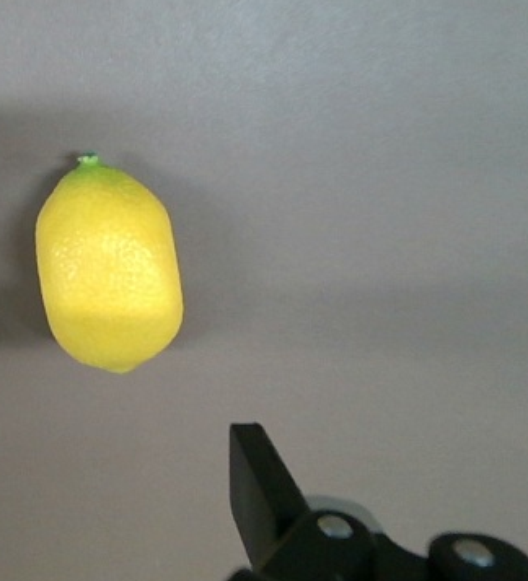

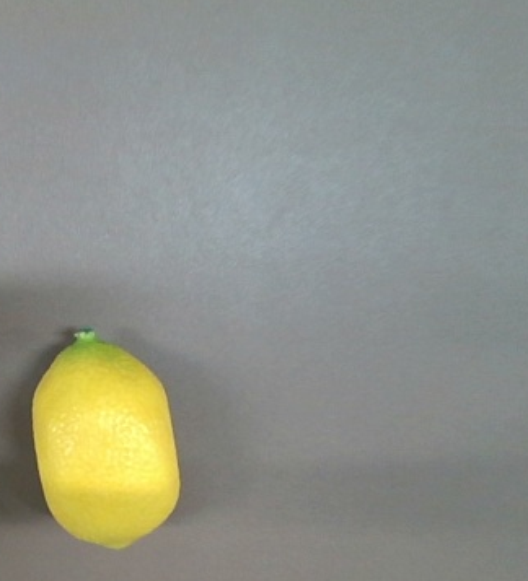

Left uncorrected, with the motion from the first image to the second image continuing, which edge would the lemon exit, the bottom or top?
Bottom
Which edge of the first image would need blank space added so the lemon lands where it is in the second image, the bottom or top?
Top
